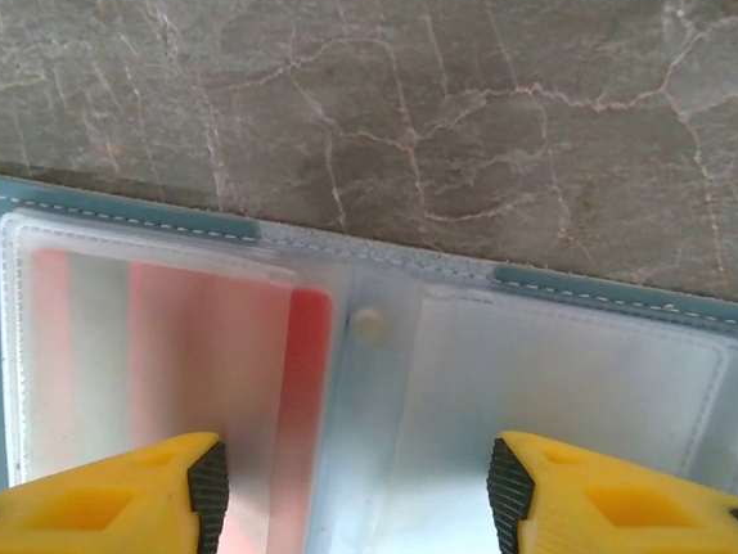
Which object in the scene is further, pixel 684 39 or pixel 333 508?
pixel 333 508

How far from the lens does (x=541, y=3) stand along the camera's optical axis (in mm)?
77

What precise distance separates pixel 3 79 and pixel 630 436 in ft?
0.428

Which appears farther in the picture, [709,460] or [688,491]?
[709,460]

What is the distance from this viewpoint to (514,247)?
3.49 inches

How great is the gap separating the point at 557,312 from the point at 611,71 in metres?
0.040

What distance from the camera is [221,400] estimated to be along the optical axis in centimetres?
9.4

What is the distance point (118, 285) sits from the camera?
0.295 ft

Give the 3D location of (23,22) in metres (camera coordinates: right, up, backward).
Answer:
(-0.061, 0.045, -0.086)

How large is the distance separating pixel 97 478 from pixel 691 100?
0.107 m

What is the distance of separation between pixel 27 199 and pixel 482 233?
0.282ft

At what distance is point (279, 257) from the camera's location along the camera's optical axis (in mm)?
88

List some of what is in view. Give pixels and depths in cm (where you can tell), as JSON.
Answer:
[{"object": "card holder", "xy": [121, 214], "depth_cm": 9.2}, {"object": "frosted clear pocket", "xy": [82, 333]}]

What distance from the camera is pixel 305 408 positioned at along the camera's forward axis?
0.304 ft

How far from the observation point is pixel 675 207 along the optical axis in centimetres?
8.4

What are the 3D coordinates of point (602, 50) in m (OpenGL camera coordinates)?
(0.037, 0.036, -0.079)

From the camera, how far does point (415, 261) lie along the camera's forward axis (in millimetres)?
89
